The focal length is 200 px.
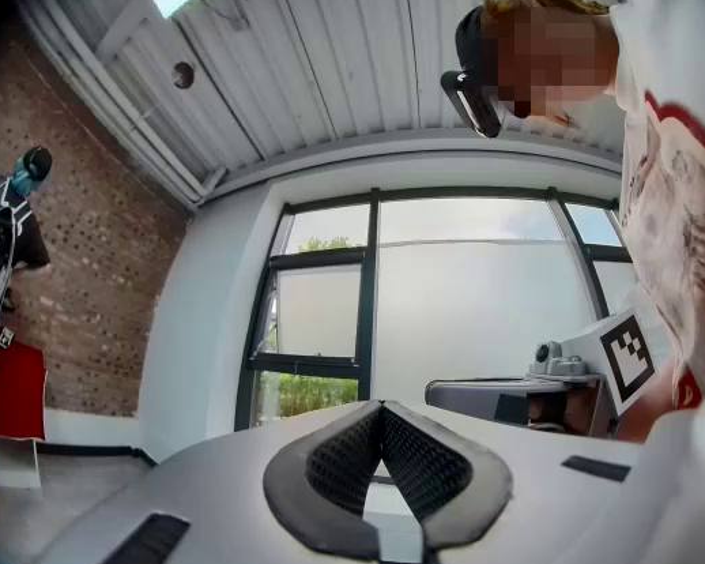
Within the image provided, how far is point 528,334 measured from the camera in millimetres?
967

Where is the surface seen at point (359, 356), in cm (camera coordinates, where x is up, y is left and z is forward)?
(-44.9, -3.9, 118.4)

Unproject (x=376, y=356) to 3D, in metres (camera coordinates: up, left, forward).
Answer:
(-0.464, -0.143, 1.212)

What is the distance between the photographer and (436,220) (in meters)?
1.499

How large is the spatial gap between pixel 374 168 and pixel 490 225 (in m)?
1.016

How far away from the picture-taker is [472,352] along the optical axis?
3.432ft

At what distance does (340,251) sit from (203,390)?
4.466 ft

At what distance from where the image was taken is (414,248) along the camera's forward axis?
4.747ft

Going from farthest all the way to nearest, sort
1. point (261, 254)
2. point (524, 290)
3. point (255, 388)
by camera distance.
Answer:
point (261, 254) → point (255, 388) → point (524, 290)

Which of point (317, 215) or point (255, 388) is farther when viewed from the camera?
point (317, 215)

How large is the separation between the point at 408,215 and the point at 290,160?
114.5 centimetres

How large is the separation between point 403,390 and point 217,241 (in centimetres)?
192.1

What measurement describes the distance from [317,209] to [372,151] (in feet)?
2.335

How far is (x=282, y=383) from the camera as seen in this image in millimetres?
1365

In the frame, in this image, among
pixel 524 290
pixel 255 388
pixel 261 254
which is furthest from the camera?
pixel 261 254

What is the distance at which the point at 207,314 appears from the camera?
135.5 cm

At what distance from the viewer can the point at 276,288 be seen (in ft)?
5.552

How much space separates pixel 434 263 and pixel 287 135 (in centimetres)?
171.3

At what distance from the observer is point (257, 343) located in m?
1.458

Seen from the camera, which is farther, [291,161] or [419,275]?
[291,161]

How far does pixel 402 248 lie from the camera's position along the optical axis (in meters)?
1.477

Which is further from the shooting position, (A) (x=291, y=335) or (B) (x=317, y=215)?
(B) (x=317, y=215)

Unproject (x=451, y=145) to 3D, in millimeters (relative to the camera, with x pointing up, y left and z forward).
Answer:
(1051, -701, 1288)
